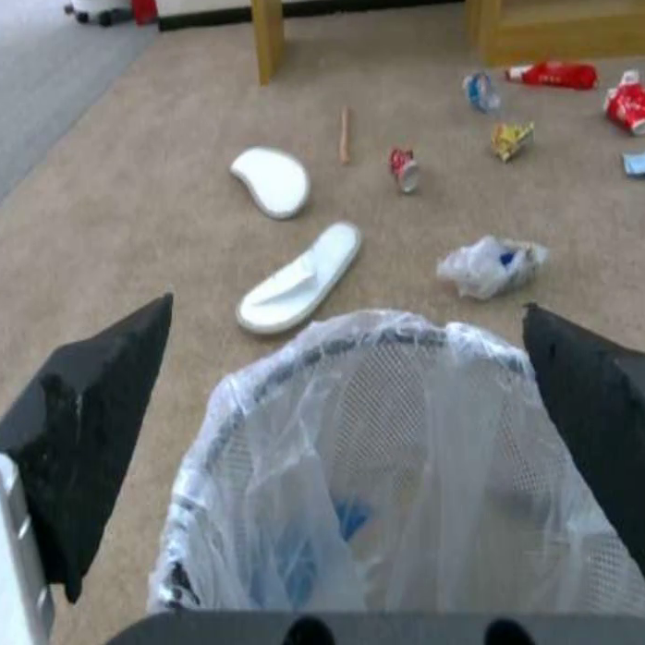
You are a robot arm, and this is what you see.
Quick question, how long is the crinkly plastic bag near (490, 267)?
about 5.4 inches

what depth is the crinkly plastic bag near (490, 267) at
about 26.1 inches

